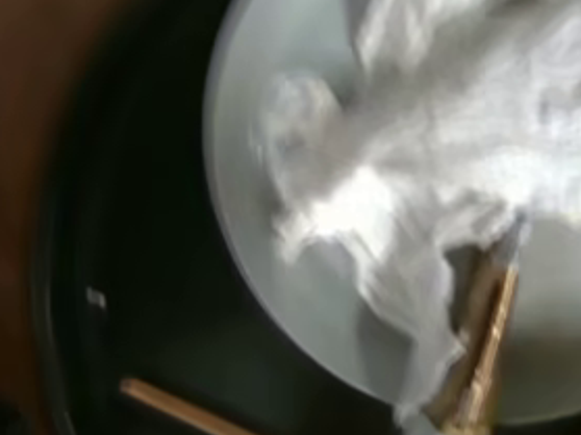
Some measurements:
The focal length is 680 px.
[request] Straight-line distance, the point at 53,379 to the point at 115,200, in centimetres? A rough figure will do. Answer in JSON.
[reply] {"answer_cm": 9}
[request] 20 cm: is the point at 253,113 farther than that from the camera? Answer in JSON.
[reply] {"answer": true}
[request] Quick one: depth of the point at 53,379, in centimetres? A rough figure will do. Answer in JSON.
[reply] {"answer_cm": 32}
